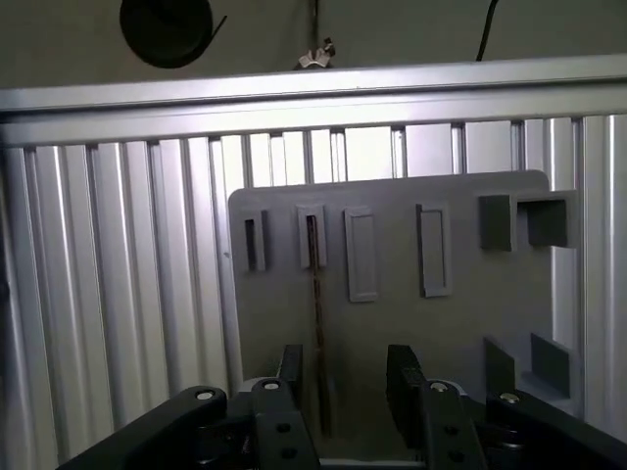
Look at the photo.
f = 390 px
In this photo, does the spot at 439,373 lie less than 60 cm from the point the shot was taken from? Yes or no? Yes
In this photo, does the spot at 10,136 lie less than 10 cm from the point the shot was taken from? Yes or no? No
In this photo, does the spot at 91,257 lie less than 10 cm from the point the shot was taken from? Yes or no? No
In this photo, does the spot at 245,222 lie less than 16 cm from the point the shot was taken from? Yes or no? No
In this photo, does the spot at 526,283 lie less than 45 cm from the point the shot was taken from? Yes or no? Yes
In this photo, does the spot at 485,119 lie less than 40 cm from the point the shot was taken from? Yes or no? Yes
